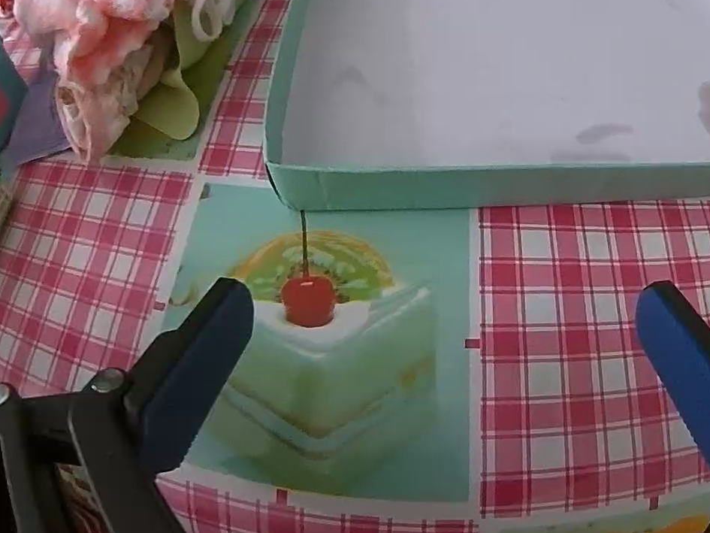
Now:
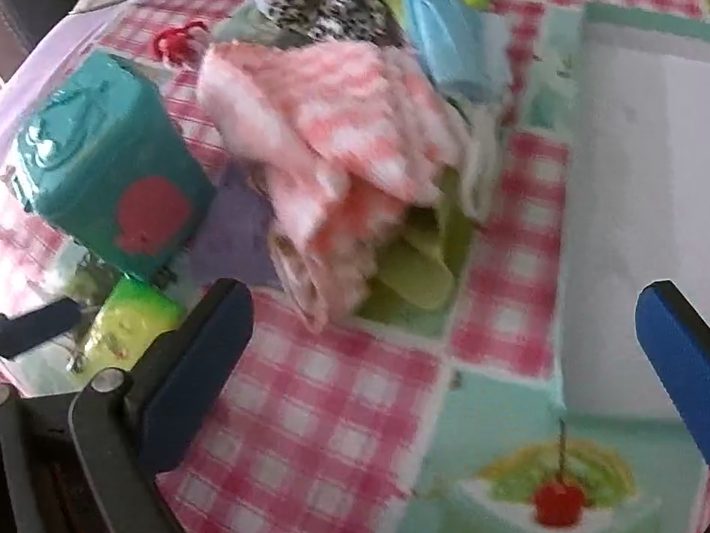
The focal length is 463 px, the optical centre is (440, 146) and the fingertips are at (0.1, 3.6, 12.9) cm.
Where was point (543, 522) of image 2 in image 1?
[294, 321]
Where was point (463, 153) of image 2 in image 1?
out of view
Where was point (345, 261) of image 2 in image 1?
[106, 91]
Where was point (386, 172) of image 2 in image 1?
out of view
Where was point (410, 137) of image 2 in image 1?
out of view
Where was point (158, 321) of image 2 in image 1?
out of view
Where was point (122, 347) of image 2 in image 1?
out of view
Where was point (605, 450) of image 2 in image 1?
[352, 239]
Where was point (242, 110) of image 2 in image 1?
out of view
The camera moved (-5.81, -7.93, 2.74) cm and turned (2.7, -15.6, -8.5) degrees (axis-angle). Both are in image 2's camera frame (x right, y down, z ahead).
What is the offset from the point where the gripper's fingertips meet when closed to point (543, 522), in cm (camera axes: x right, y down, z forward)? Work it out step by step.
Same point in image 1: (294, 321)
Lens distortion: too large to triangulate
Depth by eye ≈ 13.0 cm
Right of the camera ≈ 3.9 cm
Down from the camera ≈ 14.3 cm
Offset = (right, down, depth) - fingertips = (3.9, 14.3, 13.0) - (0.1, 3.6, 12.9) = (3.8, 10.7, 0.1) cm
If I closed now, would that point be between the fingertips? no
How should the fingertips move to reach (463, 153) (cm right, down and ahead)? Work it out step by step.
Same point in image 1: out of view, so can't triangulate
Depth by eye ≈ 18.8 cm
Right of the camera = (x - centre x) · depth / focal length = (463 - 440) · 18.8 / 463 = 0.9 cm
Down from the camera = (y - centre y) · depth / focal length = (153 - 146) · 18.8 / 463 = 0.3 cm
Offset = (right, down, depth) - fingertips = (0.9, 0.3, 18.8) - (0.1, 3.6, 12.9) = (0.8, -3.3, 5.9) cm
If I closed now, would that point be between the fingertips? no
